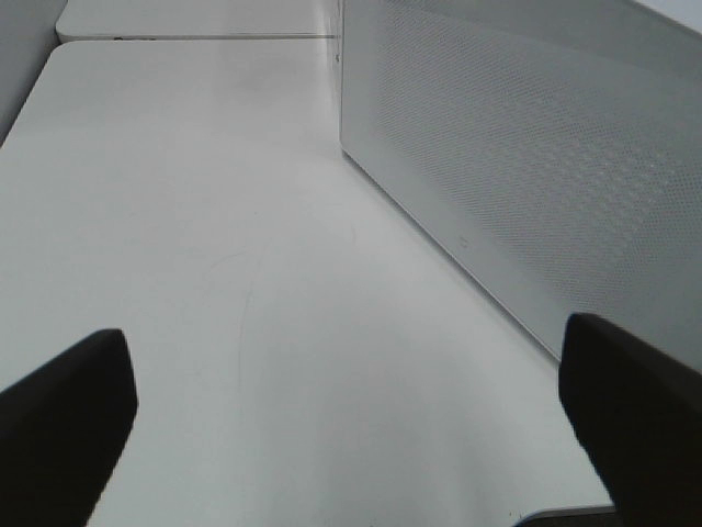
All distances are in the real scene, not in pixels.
(1) Distance from pixel column 468, row 405 to pixel column 487, row 200? Reply in plain English.
Solution: roughly 5.7 in
(2) What's the z-distance of pixel column 147, row 201 from the camera? Reply in plain English.
Solution: Looks like 20.0 in.
(3) Pixel column 487, row 200 is how far from the camera? Reply in plain English.
Solution: Pixel column 487, row 200 sits about 15.2 in away.
(4) I need the actual distance from pixel column 490, row 259 to pixel column 147, row 201, not the on-screen one. Reply in plain English.
Solution: Looks like 12.4 in.
(5) Let me know the depth of pixel column 405, row 464. Reply in plain English.
Solution: I'd estimate 13.9 in.
(6) What's the range from the camera to pixel column 468, row 405? Reply in plain English.
Solution: The depth is 15.0 in.
